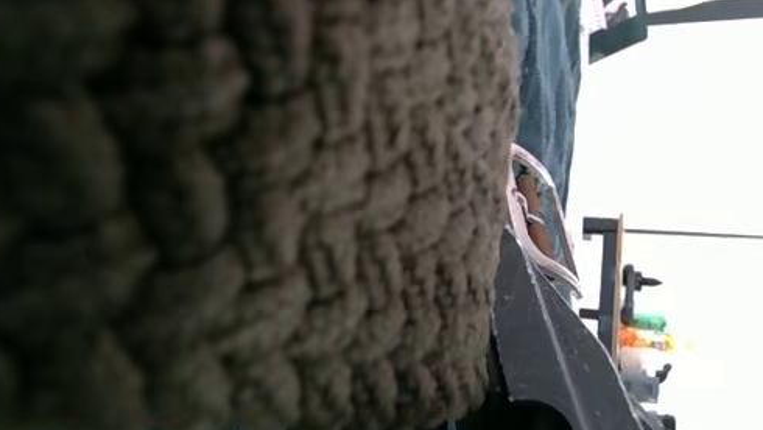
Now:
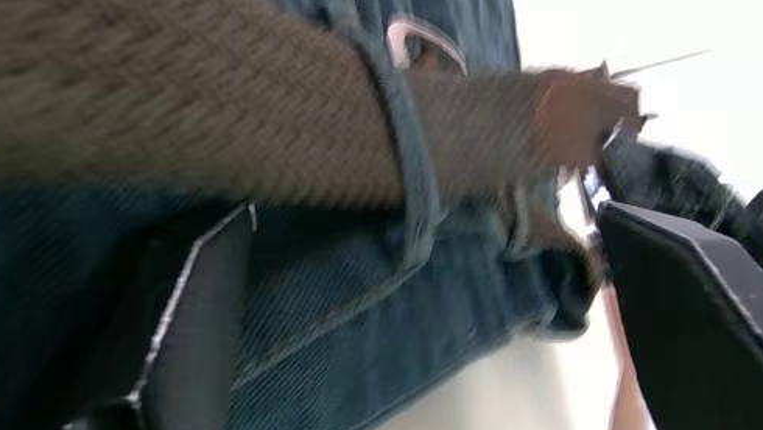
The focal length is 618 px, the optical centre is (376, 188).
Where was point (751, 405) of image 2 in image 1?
on the gripper
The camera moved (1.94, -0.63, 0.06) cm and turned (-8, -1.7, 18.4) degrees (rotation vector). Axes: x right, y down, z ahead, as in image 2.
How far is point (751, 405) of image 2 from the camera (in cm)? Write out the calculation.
Match in image 1: it moves with the camera, so can't triangulate
Depth ≈ 6.2 cm
